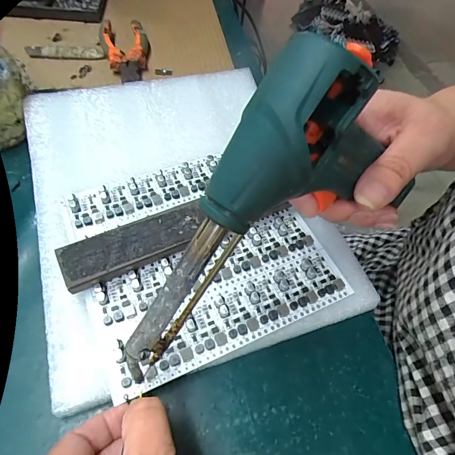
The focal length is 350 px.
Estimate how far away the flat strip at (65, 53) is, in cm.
38.9
